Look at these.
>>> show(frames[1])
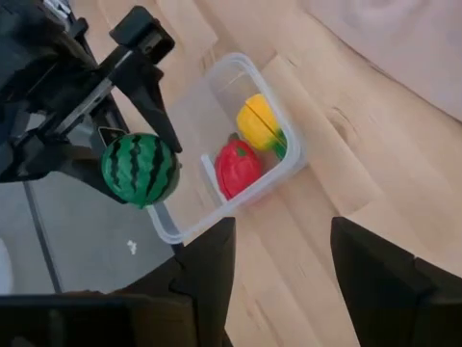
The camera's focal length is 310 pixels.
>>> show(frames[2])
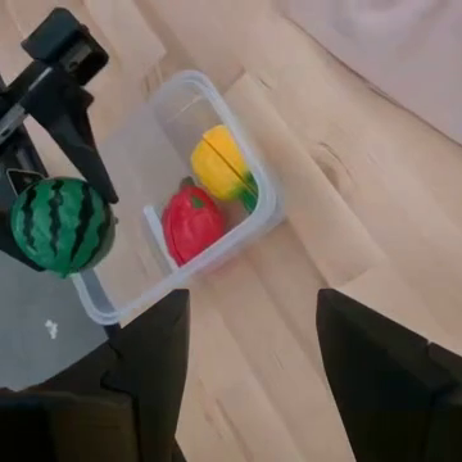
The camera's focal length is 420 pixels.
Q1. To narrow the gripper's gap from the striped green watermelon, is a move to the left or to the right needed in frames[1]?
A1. left

